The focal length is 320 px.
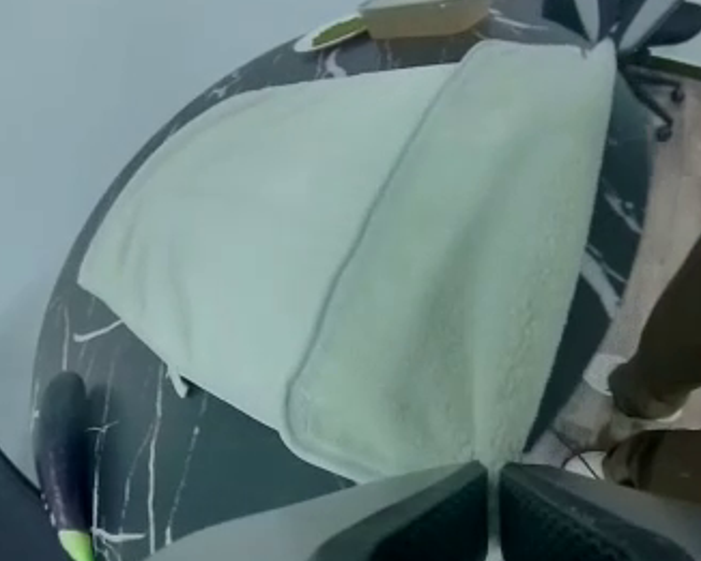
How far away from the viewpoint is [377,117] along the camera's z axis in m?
0.256

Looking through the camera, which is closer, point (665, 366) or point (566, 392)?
point (566, 392)

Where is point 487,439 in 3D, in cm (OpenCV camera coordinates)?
(4.8, 6.1, 10.7)

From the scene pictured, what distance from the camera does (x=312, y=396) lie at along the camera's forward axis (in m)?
0.158

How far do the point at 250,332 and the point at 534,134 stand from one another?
202 millimetres

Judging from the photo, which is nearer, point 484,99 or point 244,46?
point 484,99

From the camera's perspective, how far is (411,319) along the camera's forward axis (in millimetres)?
148

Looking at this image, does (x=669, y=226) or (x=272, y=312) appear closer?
(x=272, y=312)

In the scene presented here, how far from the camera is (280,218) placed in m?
0.235

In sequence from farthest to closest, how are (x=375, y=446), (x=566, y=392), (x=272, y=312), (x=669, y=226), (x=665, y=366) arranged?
(x=669, y=226)
(x=665, y=366)
(x=272, y=312)
(x=375, y=446)
(x=566, y=392)

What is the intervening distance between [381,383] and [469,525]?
0.072 m

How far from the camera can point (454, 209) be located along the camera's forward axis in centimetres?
16.3

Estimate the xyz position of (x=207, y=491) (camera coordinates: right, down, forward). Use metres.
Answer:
(-0.088, 0.111, 0.169)

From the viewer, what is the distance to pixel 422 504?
73mm

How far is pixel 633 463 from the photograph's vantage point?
0.390 meters

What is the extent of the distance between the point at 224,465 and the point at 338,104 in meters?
0.293

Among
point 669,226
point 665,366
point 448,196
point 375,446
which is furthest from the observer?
point 669,226

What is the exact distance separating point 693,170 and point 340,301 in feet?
4.514

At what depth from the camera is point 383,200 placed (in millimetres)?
192

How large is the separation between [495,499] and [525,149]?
0.177m

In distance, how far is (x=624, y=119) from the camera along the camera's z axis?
160 millimetres

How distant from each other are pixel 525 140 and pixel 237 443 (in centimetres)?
23.5

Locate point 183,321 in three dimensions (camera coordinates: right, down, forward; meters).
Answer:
(-0.115, 0.026, 0.231)
